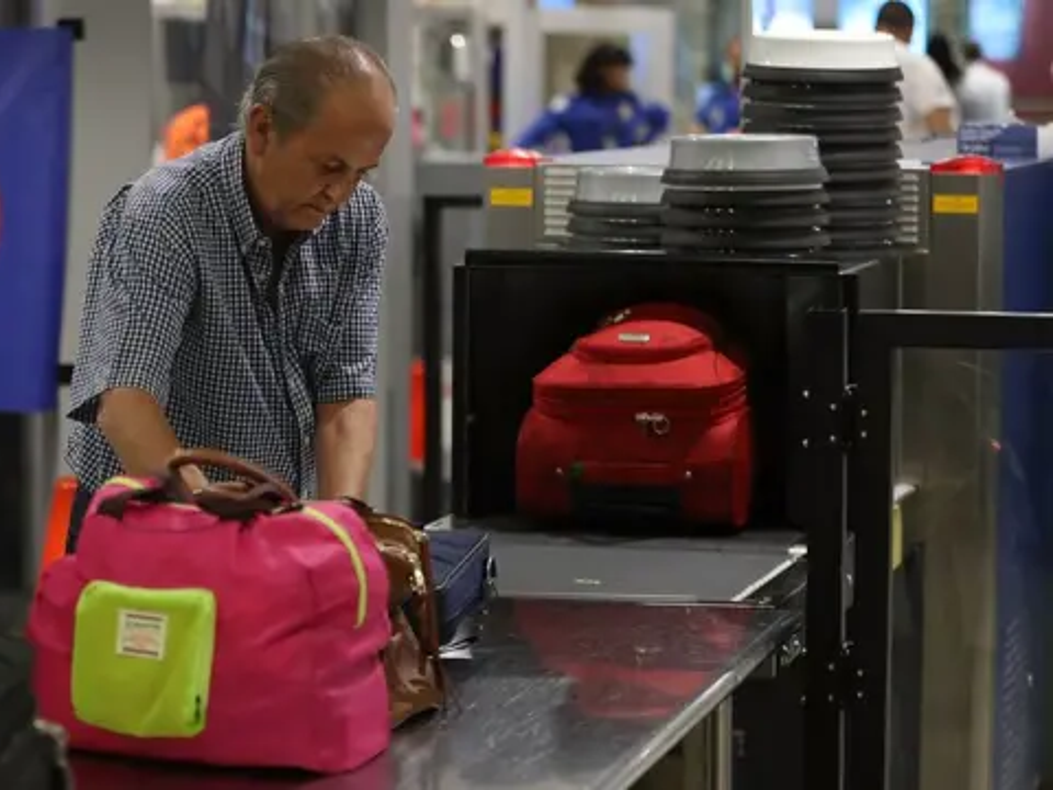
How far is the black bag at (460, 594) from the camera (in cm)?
334.8
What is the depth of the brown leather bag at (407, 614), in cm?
293.0
